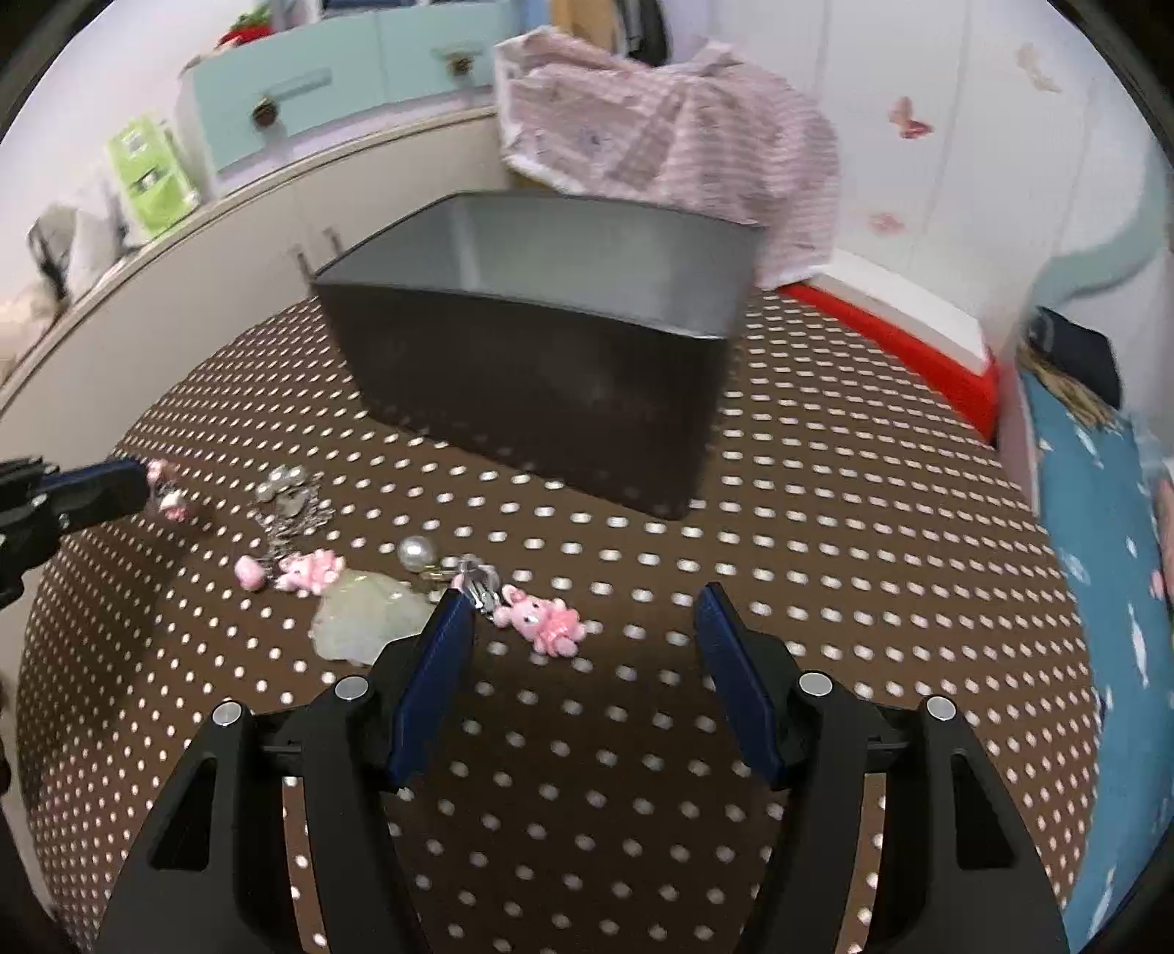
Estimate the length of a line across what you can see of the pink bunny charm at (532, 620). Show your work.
Physical size ≈ 2.6 cm
Edges: (496, 607), (584, 639)
Size in pixels = √((584 - 496)² + (639 - 607)²) = 94 px
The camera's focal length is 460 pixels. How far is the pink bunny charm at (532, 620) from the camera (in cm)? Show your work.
Depth = focal length × physical size / size in pixels = 460 × 2.6 / 94 = 12.7 cm
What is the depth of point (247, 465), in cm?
16.6
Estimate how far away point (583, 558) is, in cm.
13.6
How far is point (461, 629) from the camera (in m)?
0.104
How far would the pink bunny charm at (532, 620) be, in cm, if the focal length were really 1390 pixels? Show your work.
Depth = focal length × physical size / size in pixels = 1390 × 2.6 / 94 = 38.4 cm
